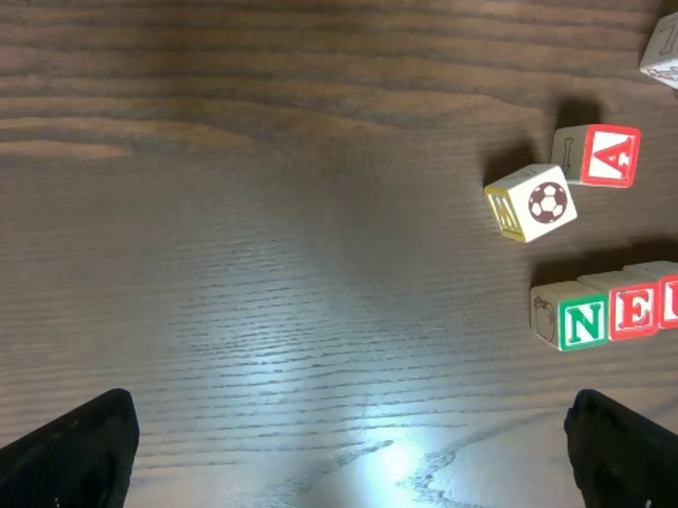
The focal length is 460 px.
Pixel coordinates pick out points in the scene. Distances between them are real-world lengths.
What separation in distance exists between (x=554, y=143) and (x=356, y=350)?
162 mm

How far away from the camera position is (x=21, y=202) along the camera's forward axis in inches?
9.12

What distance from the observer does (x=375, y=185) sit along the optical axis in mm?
249

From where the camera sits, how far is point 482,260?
264 mm

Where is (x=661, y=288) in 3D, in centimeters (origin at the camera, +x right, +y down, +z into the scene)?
(17.7, 1.9, 24.6)

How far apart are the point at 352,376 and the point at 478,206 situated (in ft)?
0.40

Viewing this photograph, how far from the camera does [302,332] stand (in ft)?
0.85

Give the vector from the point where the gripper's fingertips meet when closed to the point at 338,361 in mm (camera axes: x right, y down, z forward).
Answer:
(-1, 29, 170)

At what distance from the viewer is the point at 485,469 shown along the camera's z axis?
0.950 feet

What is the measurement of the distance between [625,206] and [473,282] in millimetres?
102

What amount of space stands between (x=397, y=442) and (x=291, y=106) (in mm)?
205

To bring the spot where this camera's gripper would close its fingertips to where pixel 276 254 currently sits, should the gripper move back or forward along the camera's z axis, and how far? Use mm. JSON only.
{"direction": "forward", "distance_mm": 155}

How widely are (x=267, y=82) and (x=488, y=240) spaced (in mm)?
148

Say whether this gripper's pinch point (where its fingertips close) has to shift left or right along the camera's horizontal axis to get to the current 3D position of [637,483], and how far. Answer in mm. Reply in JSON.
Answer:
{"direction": "right", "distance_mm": 44}

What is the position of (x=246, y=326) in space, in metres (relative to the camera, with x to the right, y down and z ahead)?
(-0.051, 0.040, 0.256)

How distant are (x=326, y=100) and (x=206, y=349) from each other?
0.15m

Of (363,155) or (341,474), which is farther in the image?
(341,474)

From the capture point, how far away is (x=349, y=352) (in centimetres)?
26.5

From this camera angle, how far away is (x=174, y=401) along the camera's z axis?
0.849 feet

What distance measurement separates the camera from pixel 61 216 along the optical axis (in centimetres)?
23.5

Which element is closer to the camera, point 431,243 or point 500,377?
point 431,243

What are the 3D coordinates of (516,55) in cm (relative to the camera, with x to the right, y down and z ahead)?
(9.6, -10.7, 24.5)

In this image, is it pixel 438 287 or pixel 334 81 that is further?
pixel 438 287

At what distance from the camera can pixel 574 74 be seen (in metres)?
0.25

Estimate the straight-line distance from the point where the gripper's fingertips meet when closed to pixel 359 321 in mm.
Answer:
167
